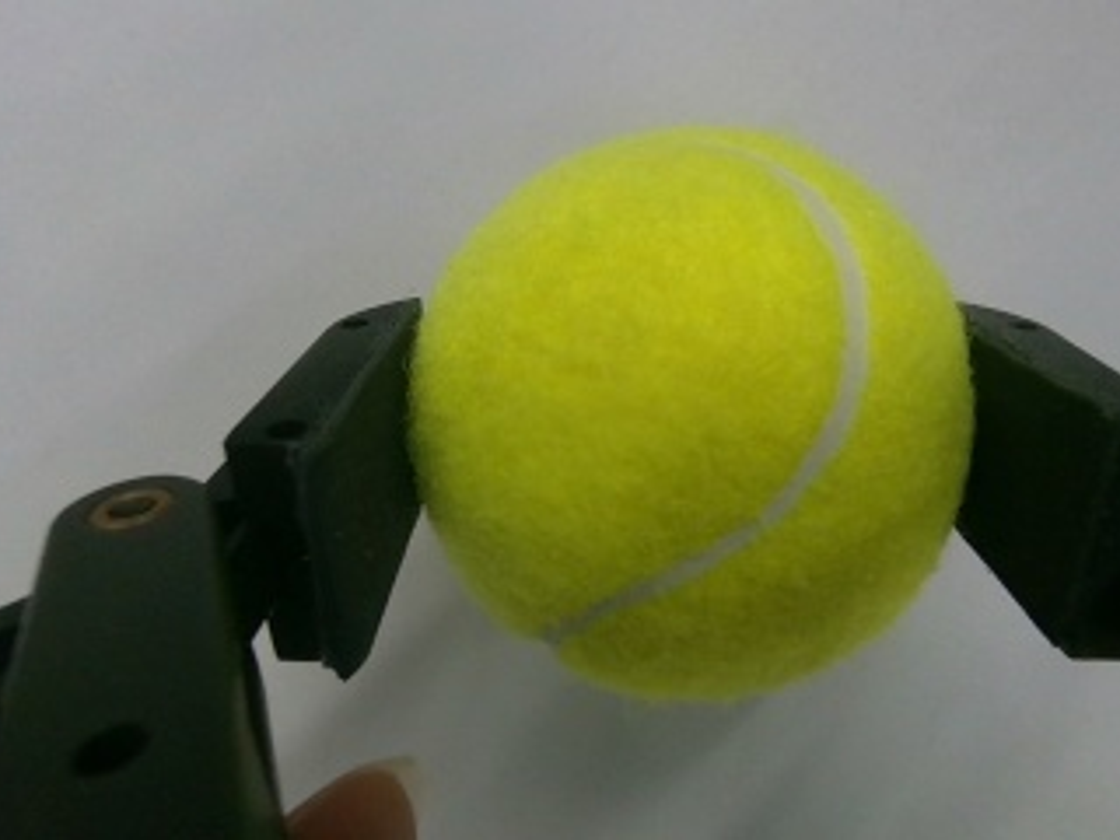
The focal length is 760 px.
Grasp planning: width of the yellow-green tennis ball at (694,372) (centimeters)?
6.7
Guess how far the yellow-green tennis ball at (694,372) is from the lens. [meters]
0.077
